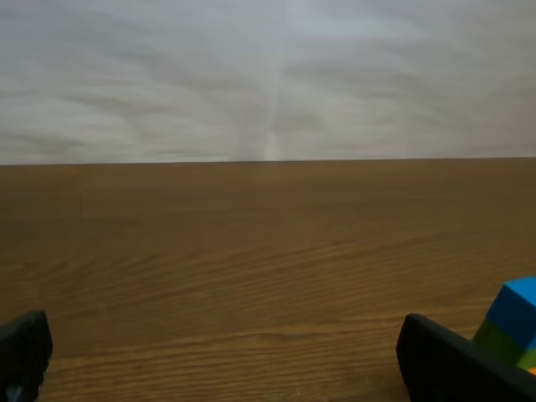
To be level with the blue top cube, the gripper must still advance 4.1 in.
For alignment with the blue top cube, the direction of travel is right.
